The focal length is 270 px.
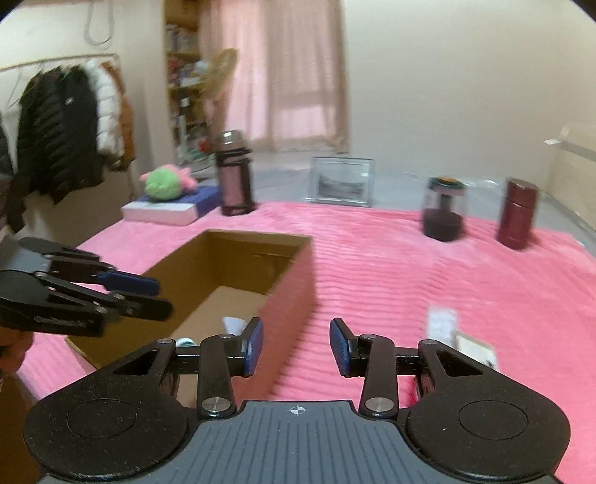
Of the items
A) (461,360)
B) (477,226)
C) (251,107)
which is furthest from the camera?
(251,107)

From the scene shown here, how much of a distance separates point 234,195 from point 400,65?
3.501 feet

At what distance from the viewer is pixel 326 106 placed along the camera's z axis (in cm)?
196.7

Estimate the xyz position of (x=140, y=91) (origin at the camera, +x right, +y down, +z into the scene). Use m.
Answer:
(-1.128, -1.220, 1.560)

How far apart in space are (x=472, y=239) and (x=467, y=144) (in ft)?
2.753

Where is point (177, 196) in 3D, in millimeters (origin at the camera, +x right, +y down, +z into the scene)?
(-433, -225, 956)

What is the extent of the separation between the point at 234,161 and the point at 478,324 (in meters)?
0.787

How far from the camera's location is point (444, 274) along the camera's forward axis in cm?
51.1

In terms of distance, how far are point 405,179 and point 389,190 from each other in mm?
242

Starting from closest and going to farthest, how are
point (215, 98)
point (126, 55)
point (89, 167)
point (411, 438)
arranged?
point (411, 438)
point (89, 167)
point (126, 55)
point (215, 98)

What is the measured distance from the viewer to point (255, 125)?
7.271 feet

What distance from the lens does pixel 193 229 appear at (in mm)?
843

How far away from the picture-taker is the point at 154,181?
90.5cm

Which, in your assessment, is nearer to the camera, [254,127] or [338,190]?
[338,190]

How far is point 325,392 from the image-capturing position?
322mm

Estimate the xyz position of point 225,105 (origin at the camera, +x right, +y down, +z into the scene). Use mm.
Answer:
(-615, -1364, 2190)

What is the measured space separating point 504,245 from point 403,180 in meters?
0.693

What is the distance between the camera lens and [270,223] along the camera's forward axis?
80.8cm

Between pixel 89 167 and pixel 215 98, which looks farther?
pixel 215 98

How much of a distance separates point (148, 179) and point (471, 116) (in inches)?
59.16

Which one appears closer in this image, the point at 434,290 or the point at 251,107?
the point at 434,290

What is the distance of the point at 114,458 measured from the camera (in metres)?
0.033

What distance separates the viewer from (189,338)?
42.2 cm
